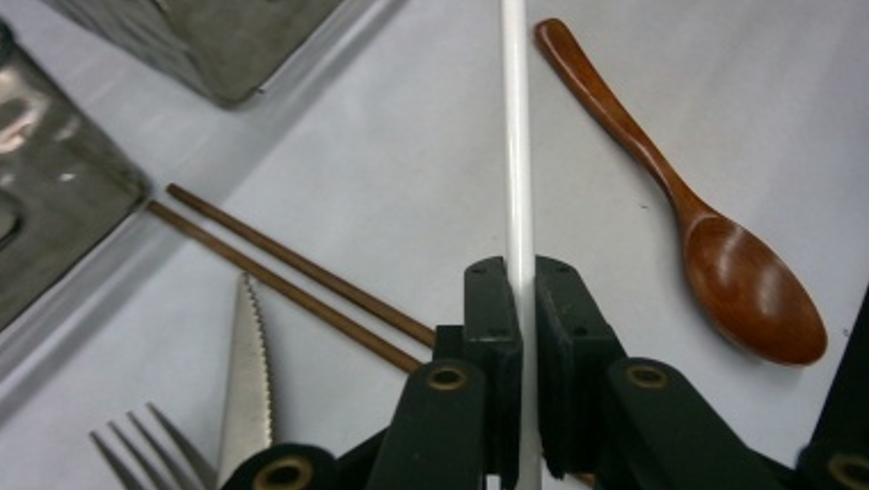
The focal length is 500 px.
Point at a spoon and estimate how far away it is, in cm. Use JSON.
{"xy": [755, 303], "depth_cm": 18.1}
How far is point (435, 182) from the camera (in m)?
0.207
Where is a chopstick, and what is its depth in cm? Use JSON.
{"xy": [417, 330], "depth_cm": 18.2}
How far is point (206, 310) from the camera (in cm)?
18.1
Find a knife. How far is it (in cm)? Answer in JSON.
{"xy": [248, 408], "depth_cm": 16.3}
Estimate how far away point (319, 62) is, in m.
0.221
